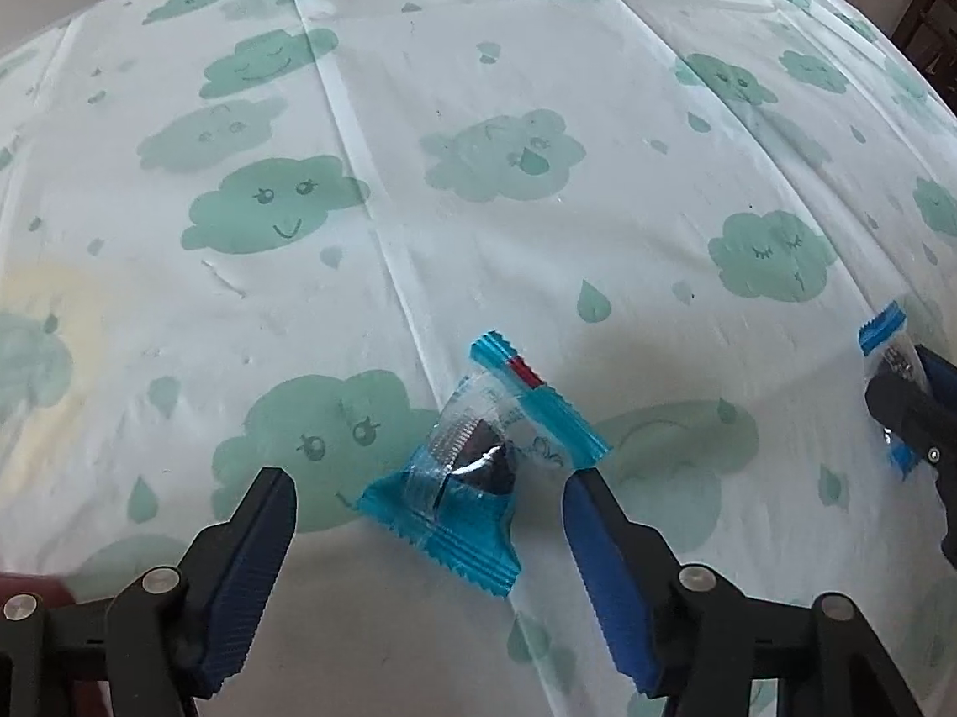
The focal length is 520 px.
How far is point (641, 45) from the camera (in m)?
0.23
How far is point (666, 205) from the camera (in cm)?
17.7
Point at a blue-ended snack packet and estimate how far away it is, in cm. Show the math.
Pixel: (452, 503)
Edge pixels: (427, 554), (548, 385)
Size in the image = √((548 - 427)² + (554 - 385)²) = 208 px
Real size ≈ 4.8 cm
Depth = focal length × real size / size in the image = 520 × 4.8 / 208 = 12.0 cm
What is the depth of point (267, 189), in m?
0.18
